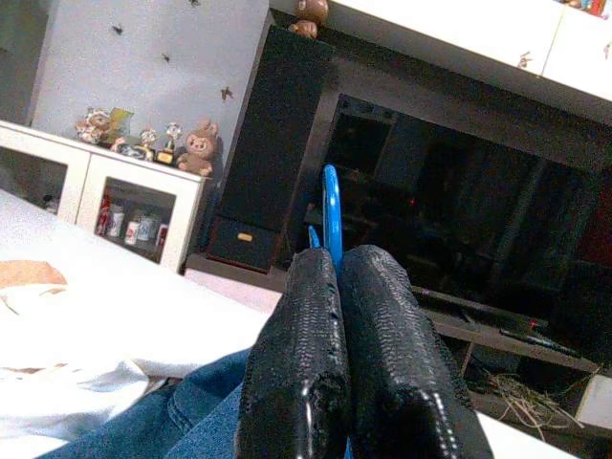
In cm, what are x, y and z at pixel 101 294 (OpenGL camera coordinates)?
(-28.7, -9.7, -54.1)

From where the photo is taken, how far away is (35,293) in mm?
333

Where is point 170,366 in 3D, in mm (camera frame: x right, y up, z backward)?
(-113, -118, -322)

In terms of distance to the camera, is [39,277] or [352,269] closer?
[352,269]

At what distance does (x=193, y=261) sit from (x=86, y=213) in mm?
364

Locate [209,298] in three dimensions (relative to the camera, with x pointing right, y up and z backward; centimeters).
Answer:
(-16.3, -12.5, -65.3)

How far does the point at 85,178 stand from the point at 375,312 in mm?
1357

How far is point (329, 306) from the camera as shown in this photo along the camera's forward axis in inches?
2.64

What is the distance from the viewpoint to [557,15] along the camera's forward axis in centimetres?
136.2

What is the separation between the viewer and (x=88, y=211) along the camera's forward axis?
4.013ft

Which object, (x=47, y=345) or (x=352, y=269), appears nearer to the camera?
(x=352, y=269)

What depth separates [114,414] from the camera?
27.6cm

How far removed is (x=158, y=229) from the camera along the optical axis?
4.255 ft

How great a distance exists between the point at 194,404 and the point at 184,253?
40.94 inches

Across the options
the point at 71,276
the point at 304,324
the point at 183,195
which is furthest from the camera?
the point at 183,195

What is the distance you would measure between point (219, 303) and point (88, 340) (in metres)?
0.351

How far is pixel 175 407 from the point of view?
29.2 centimetres

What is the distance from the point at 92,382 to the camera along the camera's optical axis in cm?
28.0

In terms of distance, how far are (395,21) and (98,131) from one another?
117.0cm

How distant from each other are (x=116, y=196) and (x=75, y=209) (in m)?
0.126

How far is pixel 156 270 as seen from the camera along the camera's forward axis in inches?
28.50

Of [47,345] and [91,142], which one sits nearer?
[47,345]

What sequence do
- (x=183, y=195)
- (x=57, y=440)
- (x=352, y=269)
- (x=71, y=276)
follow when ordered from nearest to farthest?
(x=352, y=269), (x=57, y=440), (x=71, y=276), (x=183, y=195)
